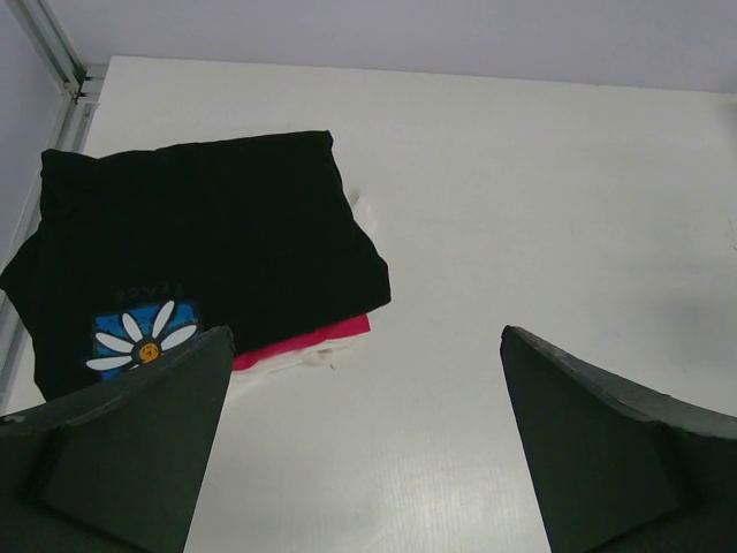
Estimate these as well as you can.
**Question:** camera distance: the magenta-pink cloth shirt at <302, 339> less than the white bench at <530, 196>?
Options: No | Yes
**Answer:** Yes

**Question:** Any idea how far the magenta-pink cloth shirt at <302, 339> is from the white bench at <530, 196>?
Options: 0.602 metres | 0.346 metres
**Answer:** 0.346 metres

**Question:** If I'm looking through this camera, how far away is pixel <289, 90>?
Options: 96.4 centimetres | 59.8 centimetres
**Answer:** 59.8 centimetres

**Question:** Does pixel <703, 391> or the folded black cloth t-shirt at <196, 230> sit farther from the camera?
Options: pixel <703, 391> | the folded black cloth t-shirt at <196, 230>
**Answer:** pixel <703, 391>

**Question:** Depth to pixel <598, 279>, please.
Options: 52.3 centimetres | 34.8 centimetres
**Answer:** 52.3 centimetres

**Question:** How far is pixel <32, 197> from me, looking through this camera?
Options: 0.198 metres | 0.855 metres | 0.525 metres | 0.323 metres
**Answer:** 0.525 metres

